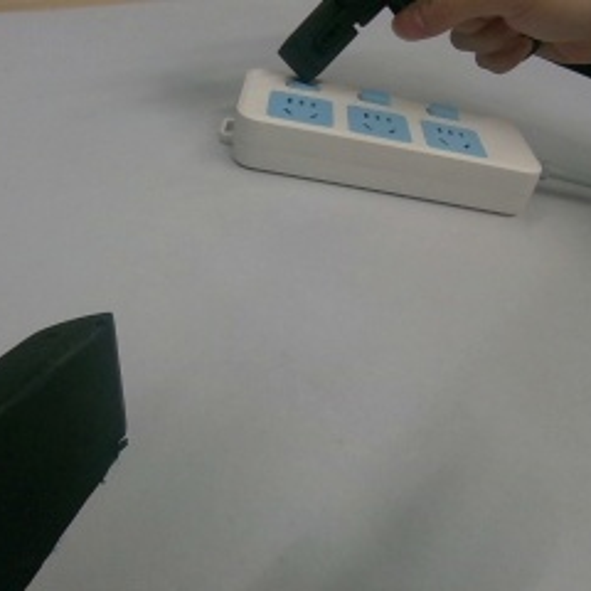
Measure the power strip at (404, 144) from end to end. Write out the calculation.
Actual size: about 16.2 cm
Opposite edges: (237, 114), (540, 170)
Size in pixels = sqrt((540 - 237)^2 + (170 - 114)^2) = 308 px
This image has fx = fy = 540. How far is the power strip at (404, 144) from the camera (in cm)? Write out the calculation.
Depth = focal length * actual size / size in pixels = 540 * 16.2 / 308 = 28.4 cm
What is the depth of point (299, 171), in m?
0.28
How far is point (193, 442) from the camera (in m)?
0.16
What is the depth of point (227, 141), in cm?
29.7
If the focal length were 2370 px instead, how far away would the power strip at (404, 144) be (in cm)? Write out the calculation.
Depth = focal length * actual size / size in pixels = 2370 * 16.2 / 308 = 124.7 cm
